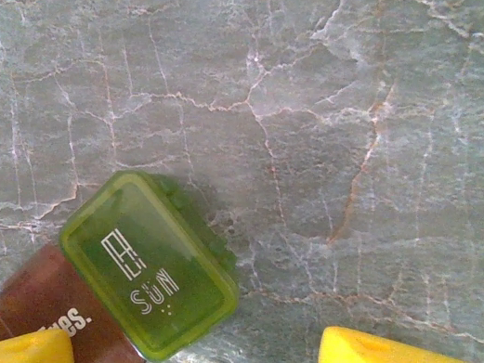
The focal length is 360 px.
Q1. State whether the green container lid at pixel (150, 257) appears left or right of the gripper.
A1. left

